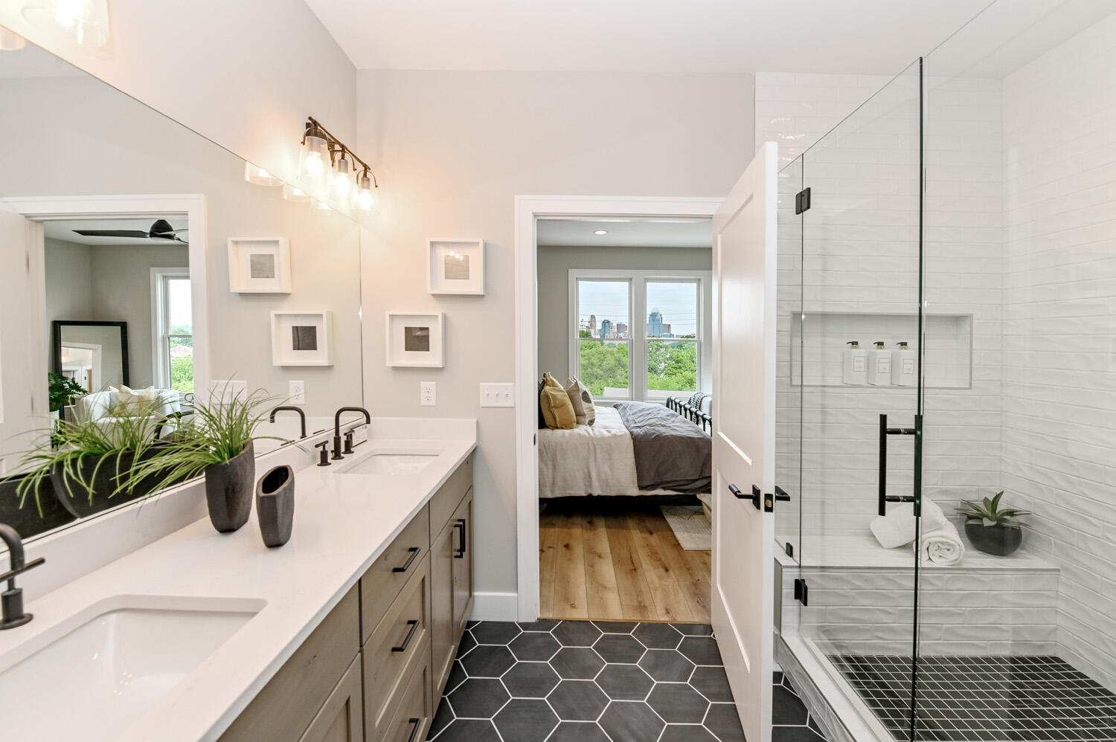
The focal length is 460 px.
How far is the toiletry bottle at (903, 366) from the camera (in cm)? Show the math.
Endpoints: (904, 341), (904, 386)
True size ≈ 22.2 cm
Size in the image = 386 - 341 = 45 px
Depth = focal length · true size / size in the image = 460 · 22.2 / 45 = 226.9 cm
